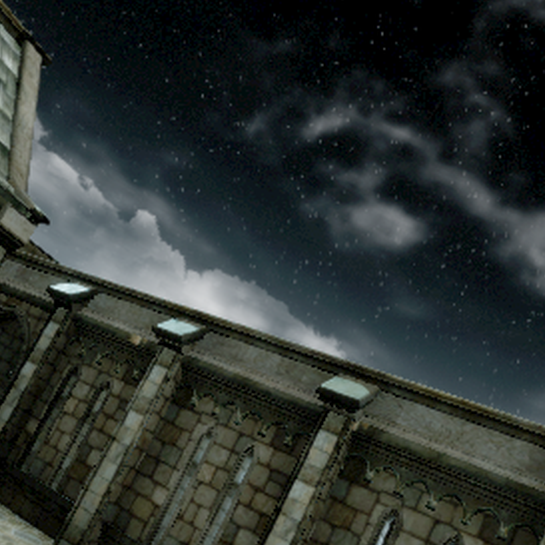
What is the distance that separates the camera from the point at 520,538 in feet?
29.4

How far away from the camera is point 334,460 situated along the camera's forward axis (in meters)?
10.1

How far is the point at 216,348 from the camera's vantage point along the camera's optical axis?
40.5ft

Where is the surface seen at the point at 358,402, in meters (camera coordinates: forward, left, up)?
(10.02, -1.34, -2.11)

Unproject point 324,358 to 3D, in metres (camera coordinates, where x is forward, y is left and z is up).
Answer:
(11.25, -0.89, -1.58)

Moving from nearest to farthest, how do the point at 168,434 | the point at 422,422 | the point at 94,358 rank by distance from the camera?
the point at 422,422 < the point at 168,434 < the point at 94,358

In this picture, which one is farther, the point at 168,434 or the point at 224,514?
the point at 168,434

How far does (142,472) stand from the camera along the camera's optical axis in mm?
11644

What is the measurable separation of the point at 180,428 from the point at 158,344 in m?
1.72

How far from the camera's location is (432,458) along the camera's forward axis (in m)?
9.67

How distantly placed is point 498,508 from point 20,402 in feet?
31.2

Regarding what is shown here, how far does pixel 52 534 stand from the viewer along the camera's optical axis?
11583mm

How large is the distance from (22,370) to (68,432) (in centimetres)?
184

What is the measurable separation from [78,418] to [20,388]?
1542 mm

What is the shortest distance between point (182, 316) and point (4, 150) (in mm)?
4446

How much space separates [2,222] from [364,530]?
7.43 metres

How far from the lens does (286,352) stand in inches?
459

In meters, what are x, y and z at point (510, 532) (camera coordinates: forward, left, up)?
(9.05, -3.45, -3.81)

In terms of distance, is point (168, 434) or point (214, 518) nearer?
point (214, 518)

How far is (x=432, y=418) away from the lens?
33.5 feet

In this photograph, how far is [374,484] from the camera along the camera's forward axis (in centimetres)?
1006

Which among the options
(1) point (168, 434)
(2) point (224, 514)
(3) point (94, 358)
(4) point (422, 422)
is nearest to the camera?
(4) point (422, 422)

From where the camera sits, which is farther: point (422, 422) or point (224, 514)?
point (224, 514)
